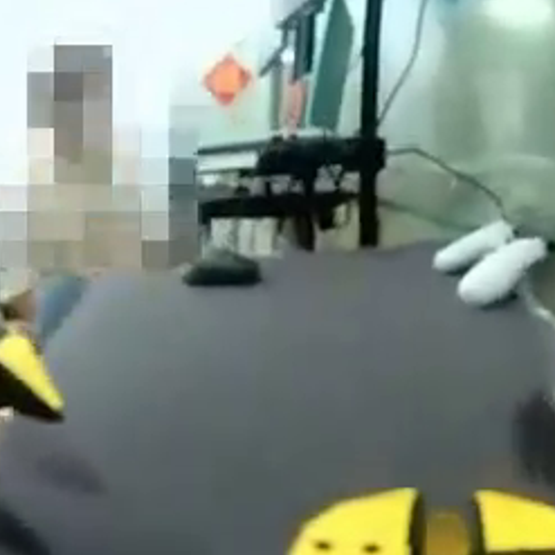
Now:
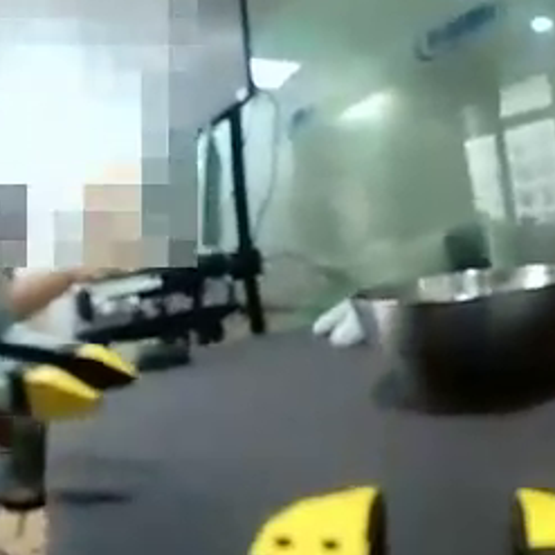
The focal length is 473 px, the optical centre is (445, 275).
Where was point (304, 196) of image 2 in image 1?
[445, 85]
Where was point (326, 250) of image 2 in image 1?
[463, 152]
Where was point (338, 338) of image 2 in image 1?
[468, 287]
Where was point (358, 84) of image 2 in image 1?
out of view
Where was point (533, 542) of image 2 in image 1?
on the gripper
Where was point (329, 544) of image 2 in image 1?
on the gripper
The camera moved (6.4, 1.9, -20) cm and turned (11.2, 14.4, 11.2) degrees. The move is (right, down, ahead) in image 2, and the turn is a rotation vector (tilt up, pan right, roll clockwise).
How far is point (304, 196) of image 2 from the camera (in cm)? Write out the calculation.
In image 1: (445, 85)
Lens distortion: too large to triangulate
Estimated depth ≈ 132.0 cm
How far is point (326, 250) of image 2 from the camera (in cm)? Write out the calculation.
In image 1: (463, 152)
Lens distortion: small
Without the rotation = (463, 152) rotated by (-11.2, -14.4, -11.2) degrees = (329, 256)
Shift in y = 256 − 250 = 6 px, too small to triangulate
Estimated depth ≈ 127.9 cm
